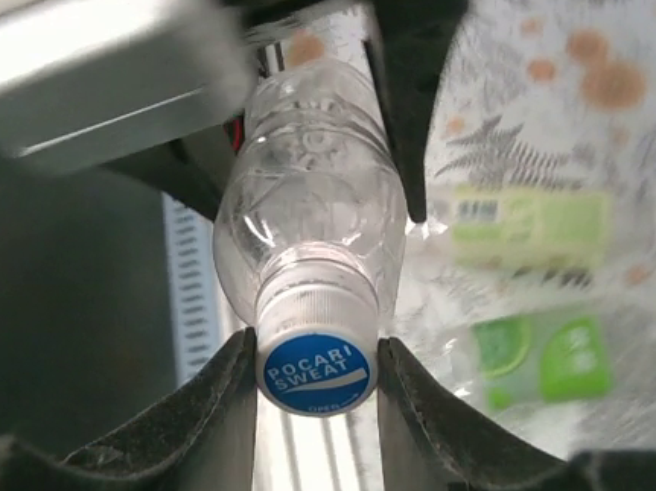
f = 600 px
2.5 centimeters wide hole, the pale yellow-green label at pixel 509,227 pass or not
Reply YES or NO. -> NO
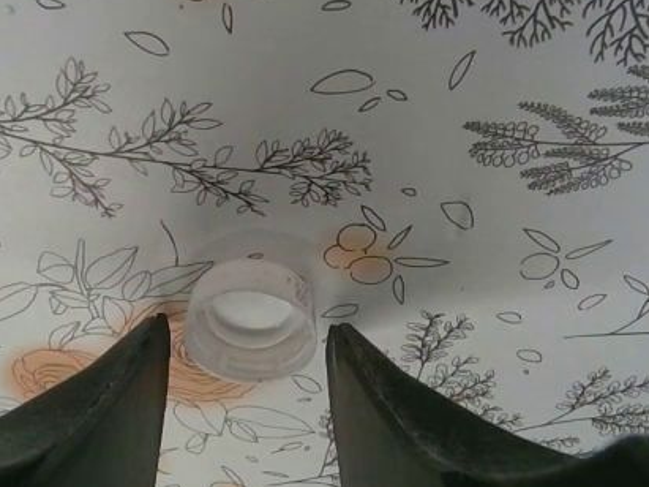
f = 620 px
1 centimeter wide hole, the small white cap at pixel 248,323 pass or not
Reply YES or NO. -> NO
